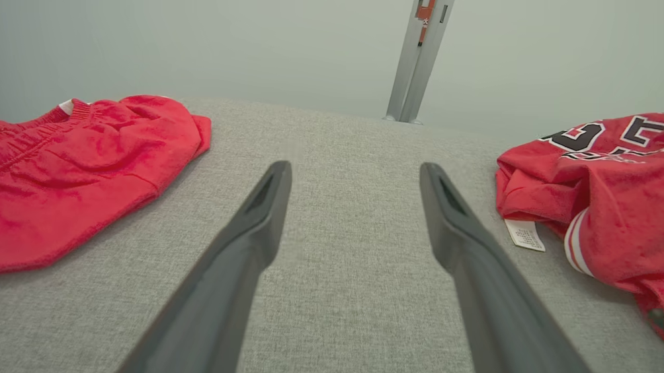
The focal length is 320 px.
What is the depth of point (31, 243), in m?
0.190
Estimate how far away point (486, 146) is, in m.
0.427
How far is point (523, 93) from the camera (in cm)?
75.5
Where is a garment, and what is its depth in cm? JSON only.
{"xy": [623, 181], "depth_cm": 22.3}
